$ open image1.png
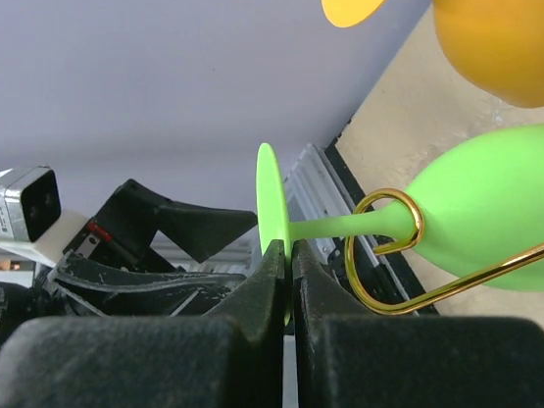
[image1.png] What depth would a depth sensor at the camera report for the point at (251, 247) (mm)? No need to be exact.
828
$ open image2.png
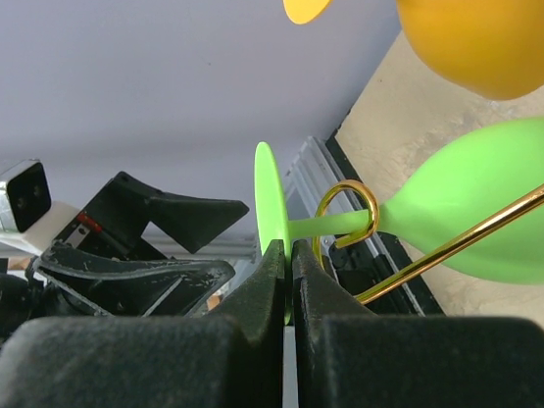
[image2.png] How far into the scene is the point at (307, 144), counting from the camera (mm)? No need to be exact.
692
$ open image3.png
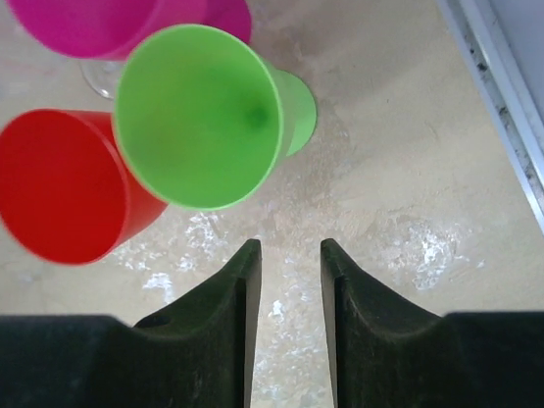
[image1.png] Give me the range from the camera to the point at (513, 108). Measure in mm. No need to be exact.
391
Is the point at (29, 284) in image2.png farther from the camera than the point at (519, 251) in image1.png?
yep
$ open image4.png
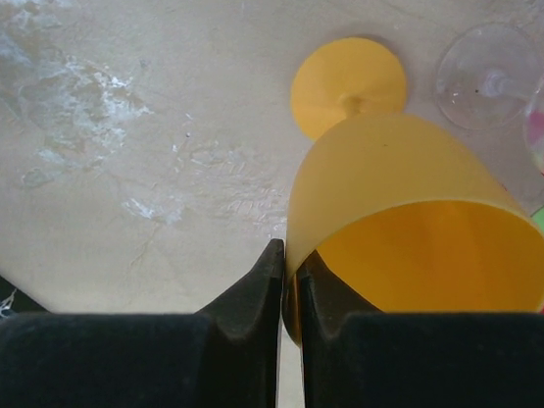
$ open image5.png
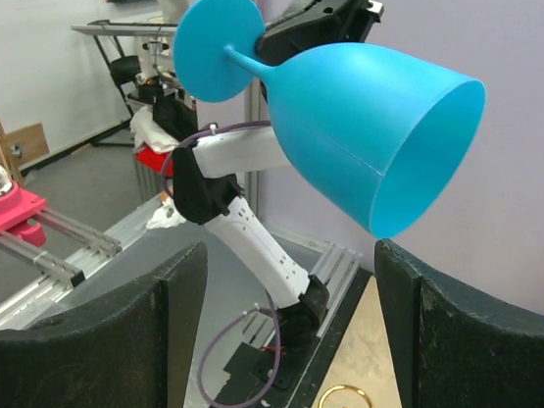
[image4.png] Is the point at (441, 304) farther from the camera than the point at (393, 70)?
nope
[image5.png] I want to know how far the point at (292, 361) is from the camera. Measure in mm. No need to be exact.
696
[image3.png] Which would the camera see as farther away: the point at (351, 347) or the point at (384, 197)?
point at (384, 197)
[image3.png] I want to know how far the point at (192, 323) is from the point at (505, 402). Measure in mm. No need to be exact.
55
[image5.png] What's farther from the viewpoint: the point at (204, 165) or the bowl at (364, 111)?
point at (204, 165)
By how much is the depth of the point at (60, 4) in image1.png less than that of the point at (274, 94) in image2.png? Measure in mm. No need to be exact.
182
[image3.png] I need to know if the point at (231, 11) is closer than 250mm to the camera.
nope
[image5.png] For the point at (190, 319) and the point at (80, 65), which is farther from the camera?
point at (80, 65)
